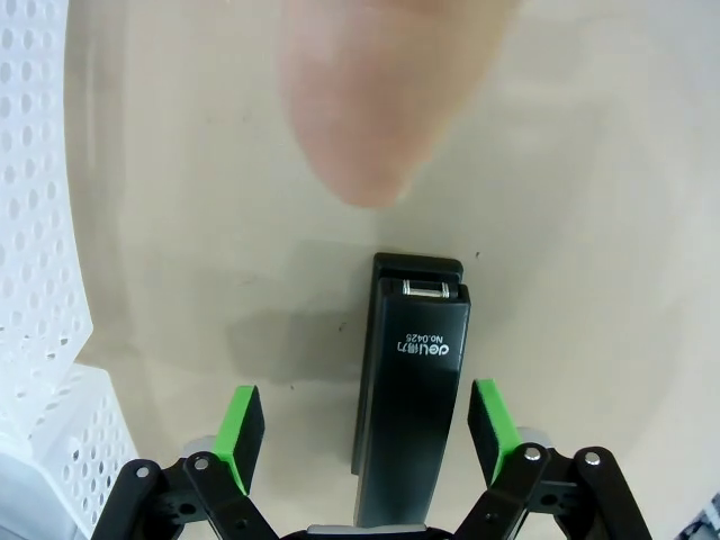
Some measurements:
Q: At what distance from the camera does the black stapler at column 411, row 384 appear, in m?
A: About 0.125 m
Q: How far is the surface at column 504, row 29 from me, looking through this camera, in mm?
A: About 113 mm
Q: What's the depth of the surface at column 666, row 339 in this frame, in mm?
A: About 162 mm
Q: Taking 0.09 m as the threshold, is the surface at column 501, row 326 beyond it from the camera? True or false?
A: True
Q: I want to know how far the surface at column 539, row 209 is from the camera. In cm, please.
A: About 13.9 cm
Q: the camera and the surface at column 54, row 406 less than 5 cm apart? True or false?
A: False
